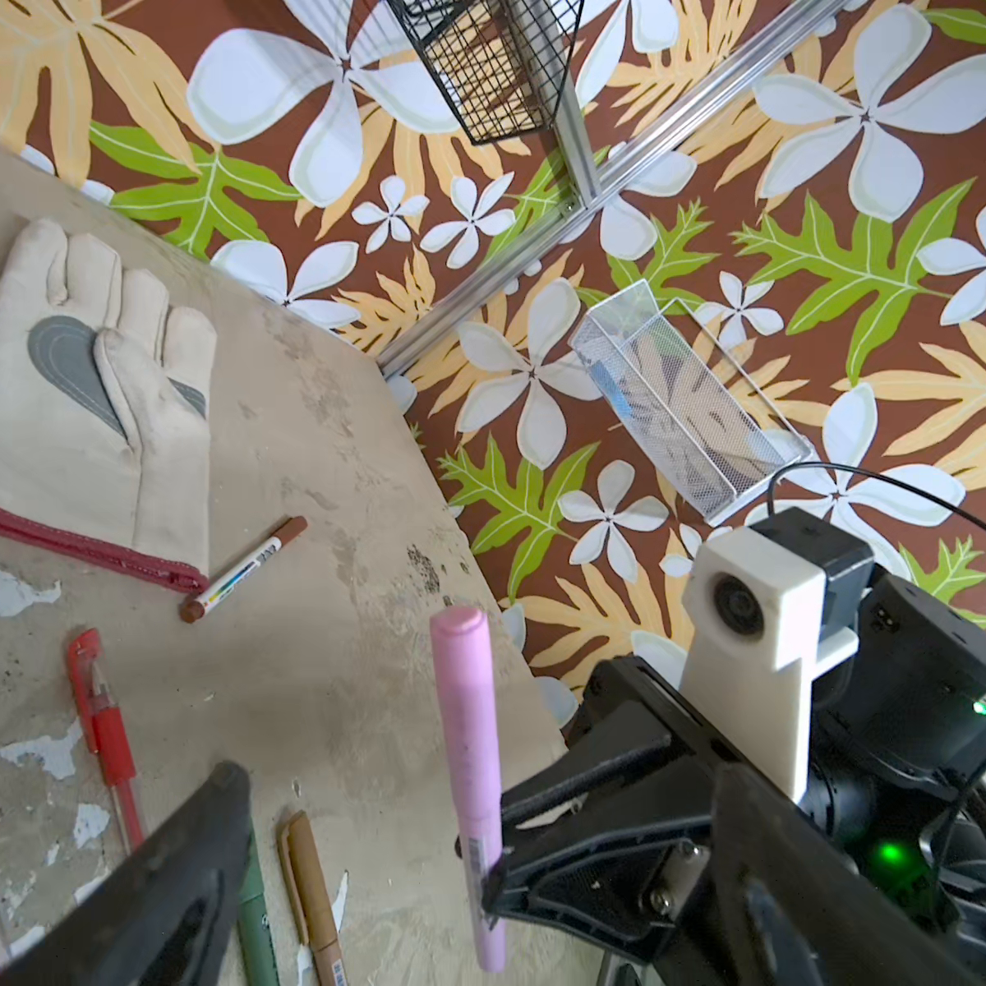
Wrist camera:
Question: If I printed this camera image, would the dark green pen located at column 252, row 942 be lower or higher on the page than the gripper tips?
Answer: lower

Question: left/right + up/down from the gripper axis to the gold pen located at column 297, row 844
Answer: left by 9 cm / down by 19 cm

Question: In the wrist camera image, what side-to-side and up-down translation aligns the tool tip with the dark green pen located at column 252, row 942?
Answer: left by 10 cm / down by 19 cm

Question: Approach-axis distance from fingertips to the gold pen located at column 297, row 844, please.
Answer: 12 cm

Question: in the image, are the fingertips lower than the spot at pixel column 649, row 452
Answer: yes

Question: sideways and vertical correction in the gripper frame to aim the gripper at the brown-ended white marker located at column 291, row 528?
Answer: left by 14 cm / down by 12 cm

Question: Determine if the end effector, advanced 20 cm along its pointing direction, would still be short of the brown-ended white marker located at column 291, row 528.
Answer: yes

